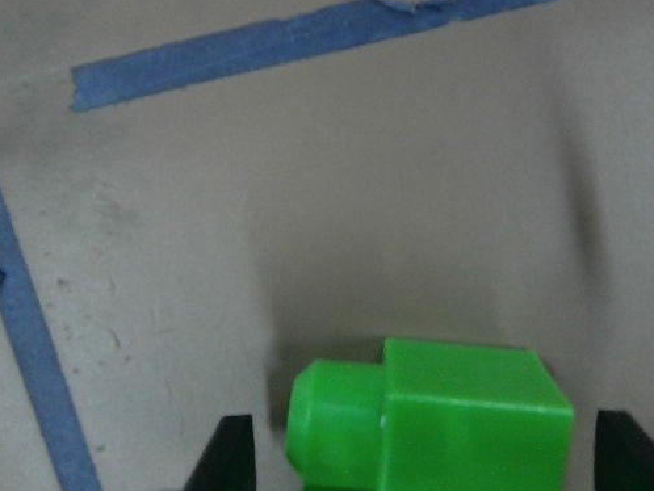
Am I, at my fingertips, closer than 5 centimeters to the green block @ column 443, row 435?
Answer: Yep
